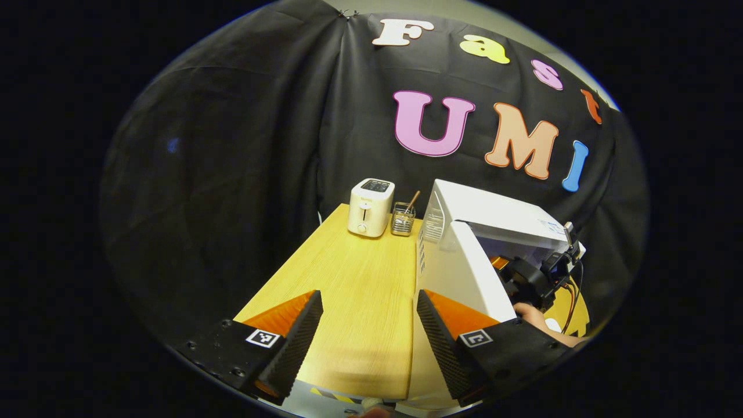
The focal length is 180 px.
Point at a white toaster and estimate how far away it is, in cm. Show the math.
Position in the image: (370, 204)
Endpoints: (349, 203), (389, 211)
Size in the image = sqrt((389 - 349)^2 + (211 - 203)^2) = 41 px
Physical size: about 12.5 cm
Distance from the camera = focal length * physical size / size in the image = 180 * 12.5 / 41 = 54.9 cm
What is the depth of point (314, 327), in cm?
10.8
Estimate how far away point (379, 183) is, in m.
0.631
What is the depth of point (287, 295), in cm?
32.1
